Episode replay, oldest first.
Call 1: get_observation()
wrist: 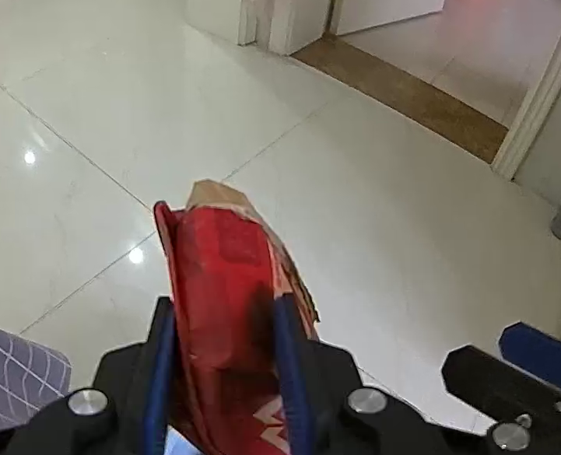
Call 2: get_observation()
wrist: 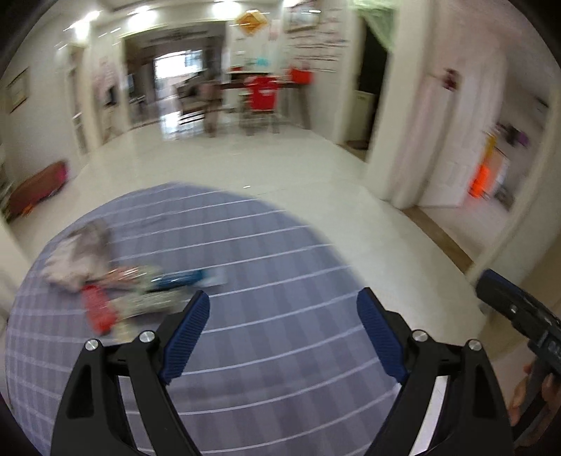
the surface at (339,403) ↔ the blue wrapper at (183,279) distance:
0.6 feet
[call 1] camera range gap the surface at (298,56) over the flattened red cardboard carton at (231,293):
4.8 feet
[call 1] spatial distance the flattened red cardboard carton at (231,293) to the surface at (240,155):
3.7 feet
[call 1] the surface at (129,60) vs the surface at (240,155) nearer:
the surface at (240,155)
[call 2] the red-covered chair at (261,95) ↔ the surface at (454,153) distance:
7.2 feet
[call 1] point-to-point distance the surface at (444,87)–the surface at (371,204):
2.4 feet
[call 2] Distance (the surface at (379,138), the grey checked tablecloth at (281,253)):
5.2 feet
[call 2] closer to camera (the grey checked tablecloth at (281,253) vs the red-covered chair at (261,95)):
the grey checked tablecloth
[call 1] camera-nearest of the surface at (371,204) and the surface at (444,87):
the surface at (371,204)
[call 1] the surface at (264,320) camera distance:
0.4 feet
